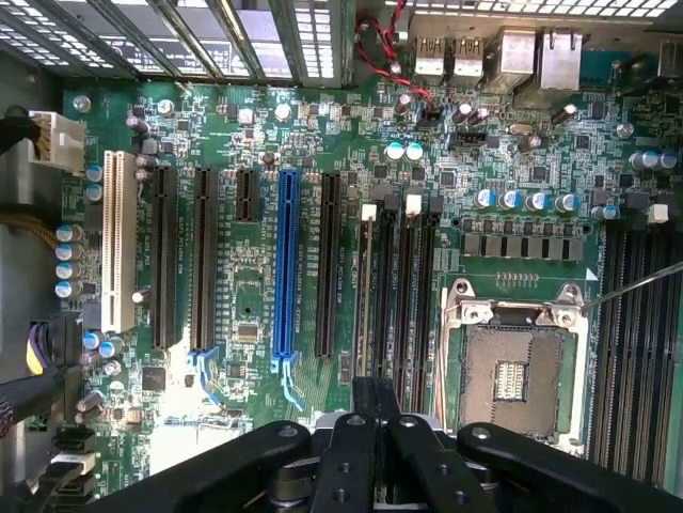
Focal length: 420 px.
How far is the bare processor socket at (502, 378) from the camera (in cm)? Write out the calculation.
Physical span ≈ 5.6 cm
Opposite edges: (463, 376), (571, 384)
Span in the image = √((571 - 463)² + (384 - 376)²) = 108 px
Distance = focal length · physical span / span in the image = 420 · 5.6 / 108 = 21.8 cm
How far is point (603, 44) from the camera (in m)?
0.188
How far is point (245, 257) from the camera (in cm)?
21.2
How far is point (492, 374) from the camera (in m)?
0.213
